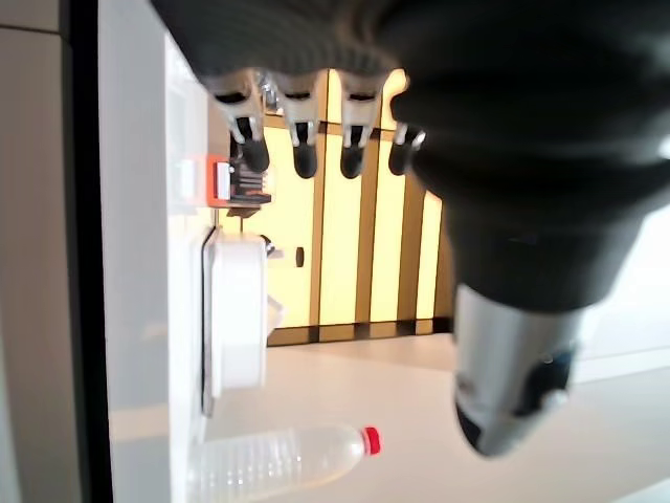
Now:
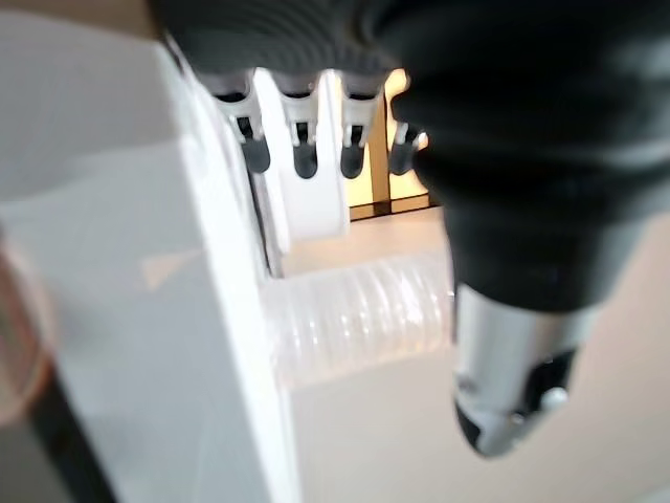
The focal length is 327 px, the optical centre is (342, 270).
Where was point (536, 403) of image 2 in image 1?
on the gripper
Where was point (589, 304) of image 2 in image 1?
on the gripper
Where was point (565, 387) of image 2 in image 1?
on the gripper
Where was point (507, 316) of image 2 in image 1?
on the gripper
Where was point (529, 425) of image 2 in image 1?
on the gripper
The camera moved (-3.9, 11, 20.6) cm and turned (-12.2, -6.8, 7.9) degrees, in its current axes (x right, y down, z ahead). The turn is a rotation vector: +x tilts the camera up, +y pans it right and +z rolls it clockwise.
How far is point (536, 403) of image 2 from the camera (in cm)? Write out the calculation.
In image 1: it moves with the camera, so can't triangulate
Depth ≈ 7.4 cm
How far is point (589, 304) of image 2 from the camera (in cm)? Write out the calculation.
In image 1: it moves with the camera, so can't triangulate
Depth ≈ 6.1 cm
